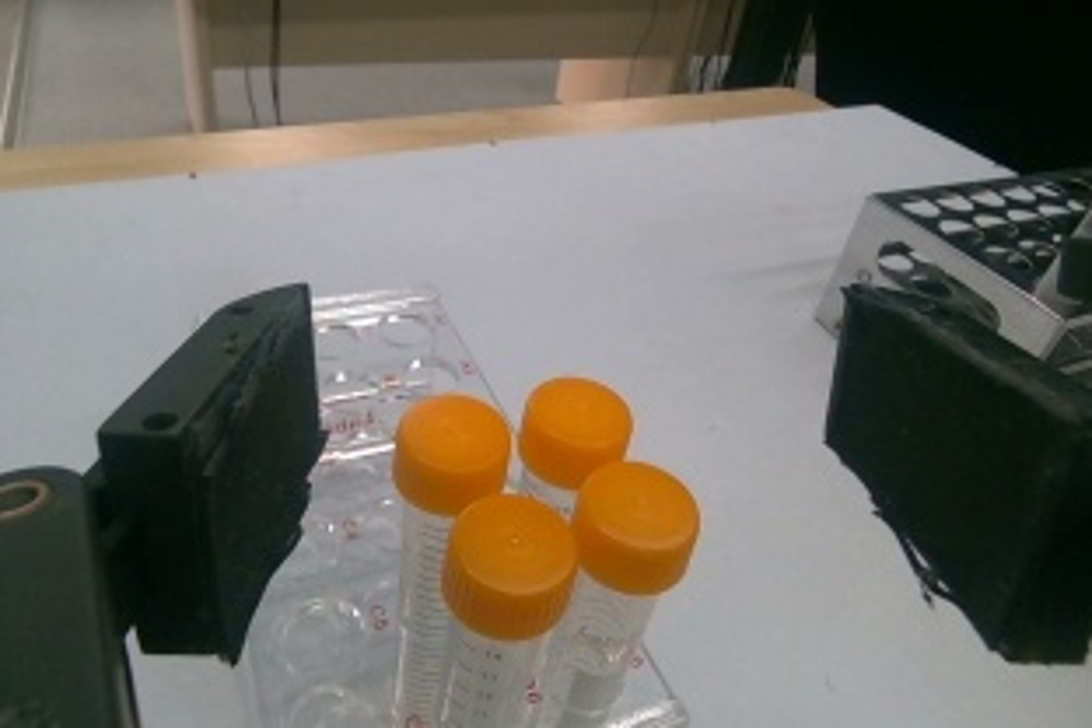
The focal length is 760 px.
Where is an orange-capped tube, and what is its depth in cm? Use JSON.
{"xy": [575, 414], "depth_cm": 14.3}
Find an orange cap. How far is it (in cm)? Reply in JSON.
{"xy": [509, 554], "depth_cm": 11.6}
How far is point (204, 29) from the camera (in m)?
1.483
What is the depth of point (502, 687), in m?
0.128
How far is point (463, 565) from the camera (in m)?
0.114
